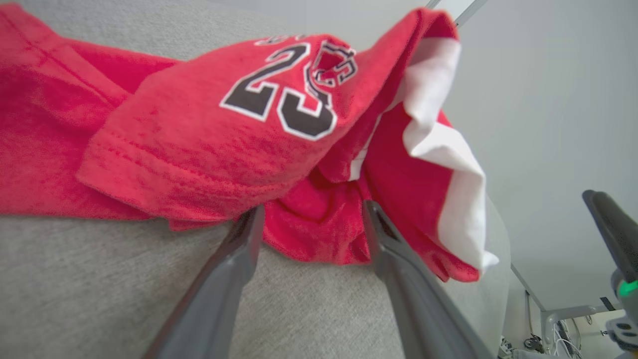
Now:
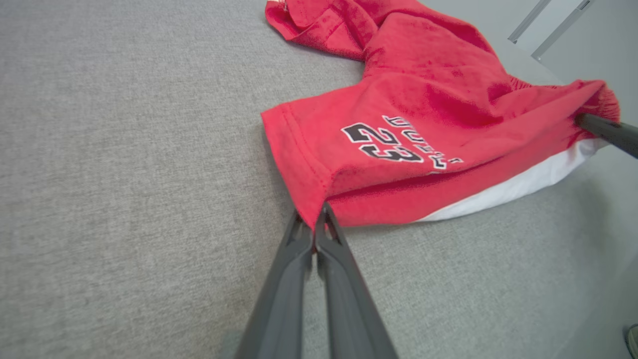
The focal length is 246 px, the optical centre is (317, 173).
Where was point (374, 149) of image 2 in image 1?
moved
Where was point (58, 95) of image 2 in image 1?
out of view
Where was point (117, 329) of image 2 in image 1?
out of view
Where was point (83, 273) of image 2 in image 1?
out of view
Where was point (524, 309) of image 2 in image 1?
out of view
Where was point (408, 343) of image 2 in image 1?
out of view
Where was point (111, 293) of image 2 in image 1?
out of view
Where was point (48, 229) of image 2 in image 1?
out of view
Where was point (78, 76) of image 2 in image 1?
out of view
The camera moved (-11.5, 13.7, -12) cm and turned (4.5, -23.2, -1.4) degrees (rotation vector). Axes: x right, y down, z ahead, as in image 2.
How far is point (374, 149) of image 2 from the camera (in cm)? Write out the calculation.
Same point in image 1: it moved, so can't triangulate
Estimated depth ≈ 11.8 cm
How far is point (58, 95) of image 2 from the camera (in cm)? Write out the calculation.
Same point in image 1: out of view, so can't triangulate
Estimated depth ≈ 13.3 cm
